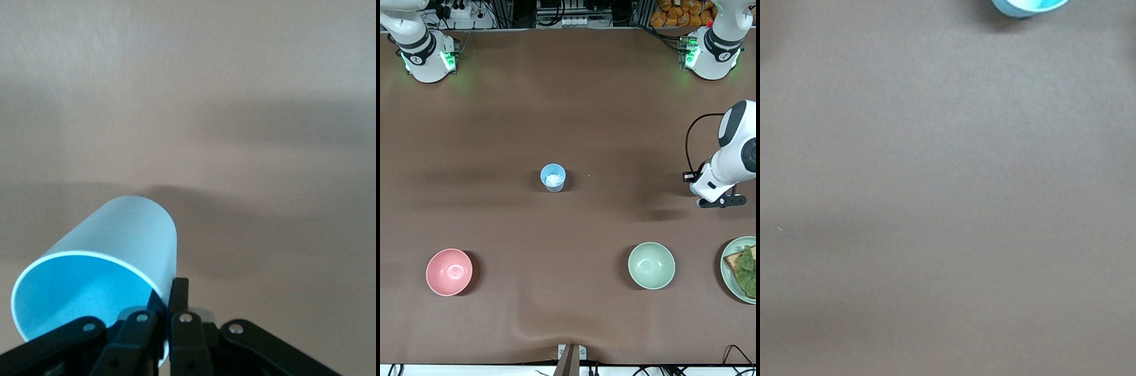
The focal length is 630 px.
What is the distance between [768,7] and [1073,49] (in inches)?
11.17

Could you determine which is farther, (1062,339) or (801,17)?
(1062,339)

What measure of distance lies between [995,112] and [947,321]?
20.8cm

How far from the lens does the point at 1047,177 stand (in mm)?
611

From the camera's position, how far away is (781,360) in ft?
1.99

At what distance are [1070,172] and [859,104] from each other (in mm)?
211

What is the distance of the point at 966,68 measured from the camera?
0.60 m

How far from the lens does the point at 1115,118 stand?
611 millimetres

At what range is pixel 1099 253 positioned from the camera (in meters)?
0.62

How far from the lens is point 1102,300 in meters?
0.62

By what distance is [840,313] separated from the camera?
0.61 meters

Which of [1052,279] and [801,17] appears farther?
[1052,279]

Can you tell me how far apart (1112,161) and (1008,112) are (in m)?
0.11

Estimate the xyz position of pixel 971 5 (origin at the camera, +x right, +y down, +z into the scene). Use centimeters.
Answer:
(2.1, -16.7, 59.2)

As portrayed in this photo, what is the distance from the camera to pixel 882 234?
0.60 metres

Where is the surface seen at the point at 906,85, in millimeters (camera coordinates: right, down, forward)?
(-39, -95, 593)

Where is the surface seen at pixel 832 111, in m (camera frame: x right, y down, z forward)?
(-0.109, -0.071, 0.590)

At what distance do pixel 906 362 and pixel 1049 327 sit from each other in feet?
0.48

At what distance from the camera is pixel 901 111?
595mm

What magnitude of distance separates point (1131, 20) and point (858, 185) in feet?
0.98
